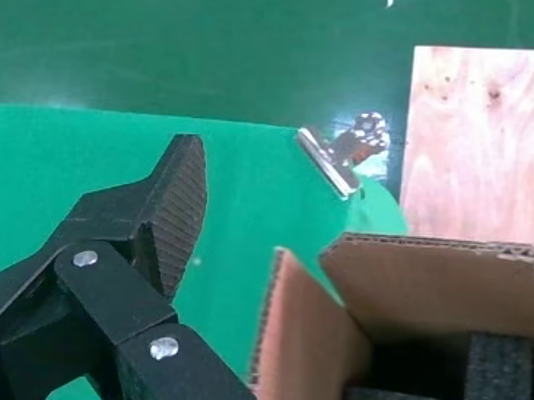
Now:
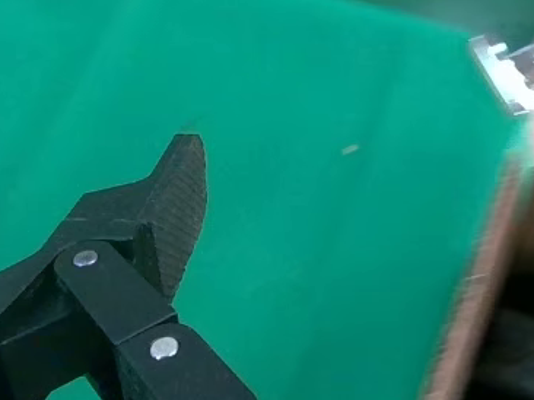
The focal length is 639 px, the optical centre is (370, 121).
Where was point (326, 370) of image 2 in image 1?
out of view
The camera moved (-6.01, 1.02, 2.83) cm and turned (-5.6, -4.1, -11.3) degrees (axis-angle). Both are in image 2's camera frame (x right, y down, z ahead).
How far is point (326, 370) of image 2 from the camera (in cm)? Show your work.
In image 1: out of view, so can't triangulate
Depth ≈ 43.9 cm
